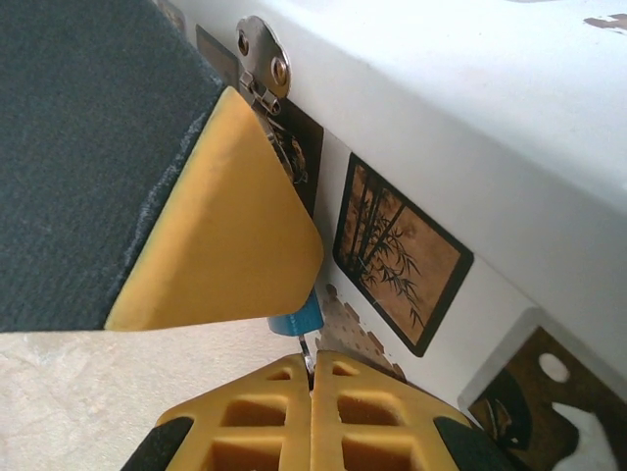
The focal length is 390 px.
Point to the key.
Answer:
(308, 353)

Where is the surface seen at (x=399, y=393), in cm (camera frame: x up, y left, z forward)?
(-3.0, -1.7, 7.2)

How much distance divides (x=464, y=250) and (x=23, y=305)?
0.05 m

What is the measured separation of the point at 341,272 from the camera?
0.08 metres

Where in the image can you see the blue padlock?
(298, 320)

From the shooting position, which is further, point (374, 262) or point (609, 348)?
point (374, 262)

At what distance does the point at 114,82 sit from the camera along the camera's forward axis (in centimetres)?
4.7

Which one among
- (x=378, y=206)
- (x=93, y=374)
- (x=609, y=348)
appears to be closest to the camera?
(x=609, y=348)

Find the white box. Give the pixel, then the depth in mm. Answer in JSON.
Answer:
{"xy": [548, 146], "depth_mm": 38}

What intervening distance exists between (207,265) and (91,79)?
0.03 meters

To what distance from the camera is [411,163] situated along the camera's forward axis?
2.09 inches

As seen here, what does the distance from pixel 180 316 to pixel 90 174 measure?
21 millimetres

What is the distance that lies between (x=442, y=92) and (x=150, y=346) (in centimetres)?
18.8

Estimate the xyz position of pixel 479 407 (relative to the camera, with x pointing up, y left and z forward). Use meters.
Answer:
(-0.028, -0.027, 0.061)

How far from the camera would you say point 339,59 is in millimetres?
58

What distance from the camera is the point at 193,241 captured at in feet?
0.16

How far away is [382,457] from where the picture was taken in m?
0.06

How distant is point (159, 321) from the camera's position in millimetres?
49

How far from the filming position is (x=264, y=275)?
64 mm
